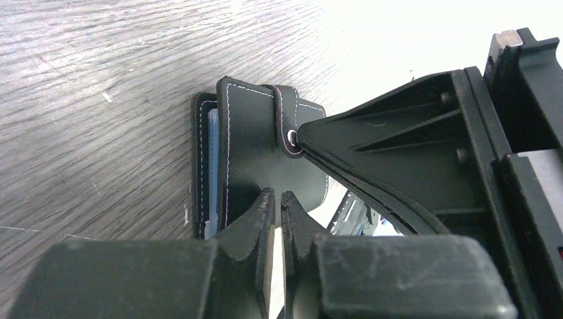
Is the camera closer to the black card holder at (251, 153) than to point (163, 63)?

no

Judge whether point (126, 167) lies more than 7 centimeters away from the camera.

yes

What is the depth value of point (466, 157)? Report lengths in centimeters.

10.7 centimeters

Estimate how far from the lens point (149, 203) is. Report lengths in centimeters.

11.0 centimeters

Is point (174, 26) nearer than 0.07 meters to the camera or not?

no

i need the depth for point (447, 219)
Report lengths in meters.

0.097 meters

